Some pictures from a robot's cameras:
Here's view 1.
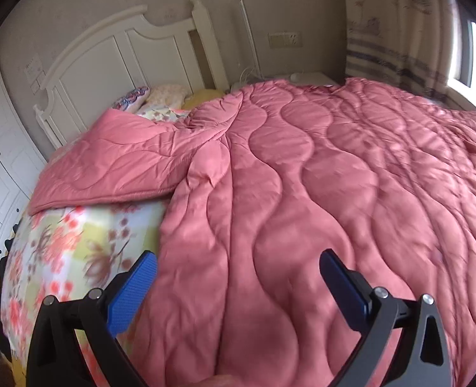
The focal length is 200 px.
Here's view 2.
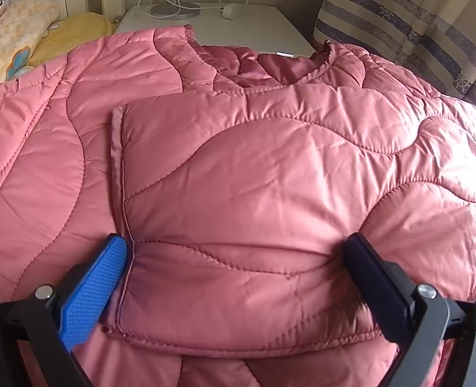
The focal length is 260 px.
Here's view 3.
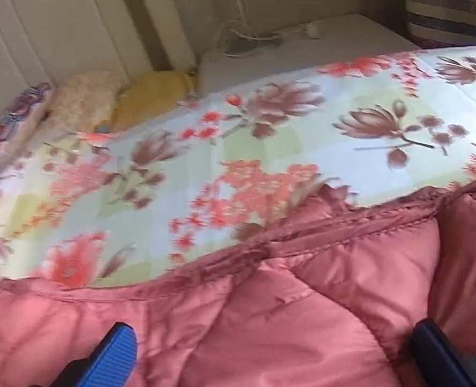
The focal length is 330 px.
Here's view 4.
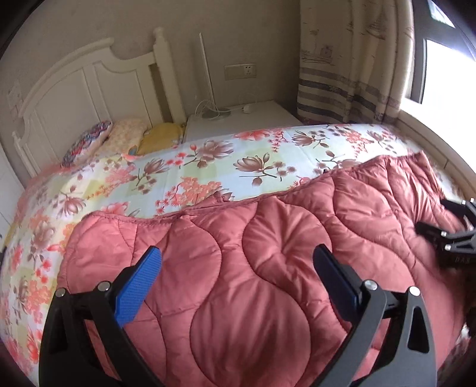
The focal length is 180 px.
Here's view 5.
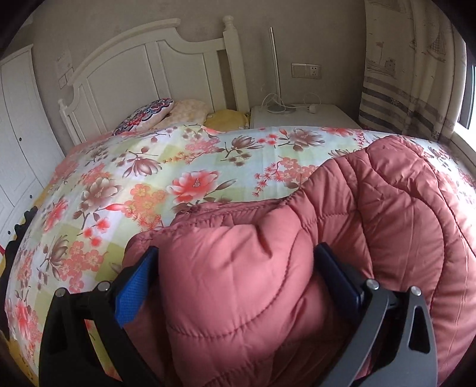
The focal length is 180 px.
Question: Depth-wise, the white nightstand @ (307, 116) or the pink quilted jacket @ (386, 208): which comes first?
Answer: pink quilted jacket

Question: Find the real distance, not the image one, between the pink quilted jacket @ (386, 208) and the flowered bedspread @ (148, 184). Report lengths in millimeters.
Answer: 296

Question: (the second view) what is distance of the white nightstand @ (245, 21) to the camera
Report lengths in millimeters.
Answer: 606

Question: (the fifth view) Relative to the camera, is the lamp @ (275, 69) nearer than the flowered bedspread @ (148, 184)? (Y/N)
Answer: N

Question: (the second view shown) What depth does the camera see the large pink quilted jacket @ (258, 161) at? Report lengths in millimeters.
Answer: 110

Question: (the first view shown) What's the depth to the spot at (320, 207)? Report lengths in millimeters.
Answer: 145

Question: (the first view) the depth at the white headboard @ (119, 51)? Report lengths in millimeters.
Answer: 723

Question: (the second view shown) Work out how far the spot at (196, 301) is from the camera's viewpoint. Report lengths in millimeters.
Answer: 92

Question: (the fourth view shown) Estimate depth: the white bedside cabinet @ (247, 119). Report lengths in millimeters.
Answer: 783

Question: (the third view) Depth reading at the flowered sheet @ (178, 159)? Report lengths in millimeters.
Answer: 274

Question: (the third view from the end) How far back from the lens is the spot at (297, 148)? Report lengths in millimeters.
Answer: 237

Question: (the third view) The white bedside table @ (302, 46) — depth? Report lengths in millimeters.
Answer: 744

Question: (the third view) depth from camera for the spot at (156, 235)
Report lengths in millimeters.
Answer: 219

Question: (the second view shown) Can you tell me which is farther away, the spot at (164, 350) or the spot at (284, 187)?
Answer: spot at (284, 187)

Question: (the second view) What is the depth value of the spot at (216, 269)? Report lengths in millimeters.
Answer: 97

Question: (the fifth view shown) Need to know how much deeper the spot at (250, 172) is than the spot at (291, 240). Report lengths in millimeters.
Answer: 181

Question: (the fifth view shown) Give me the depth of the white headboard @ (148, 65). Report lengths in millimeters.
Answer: 766

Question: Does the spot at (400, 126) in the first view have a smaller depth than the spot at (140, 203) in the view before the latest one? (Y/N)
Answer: Y

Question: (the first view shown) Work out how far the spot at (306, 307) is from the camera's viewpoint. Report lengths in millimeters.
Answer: 101

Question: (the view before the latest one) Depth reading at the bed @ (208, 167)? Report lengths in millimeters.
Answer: 312

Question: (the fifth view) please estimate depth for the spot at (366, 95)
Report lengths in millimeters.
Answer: 595

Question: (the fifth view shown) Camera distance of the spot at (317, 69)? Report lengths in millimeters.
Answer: 760

